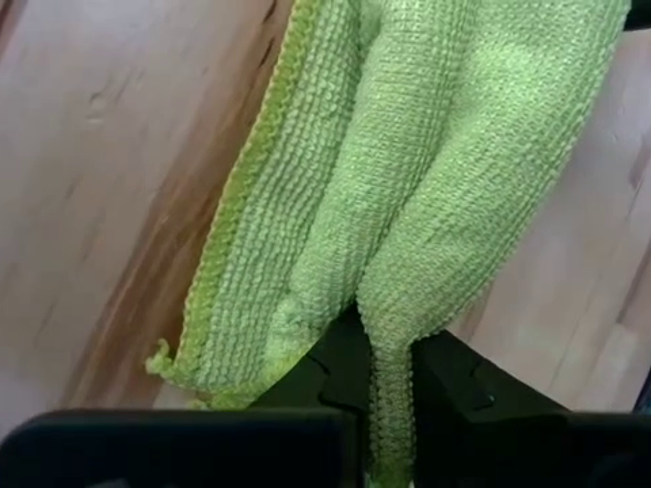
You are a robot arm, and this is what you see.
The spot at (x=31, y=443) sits 0.036 m from the camera.
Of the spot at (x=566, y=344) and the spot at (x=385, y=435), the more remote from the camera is the spot at (x=566, y=344).
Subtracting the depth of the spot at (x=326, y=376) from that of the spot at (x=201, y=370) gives 0.026 m.
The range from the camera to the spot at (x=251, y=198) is 0.091 m.
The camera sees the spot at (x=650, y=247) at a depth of 0.202 m.
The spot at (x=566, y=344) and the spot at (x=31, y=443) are 0.196 m apart.
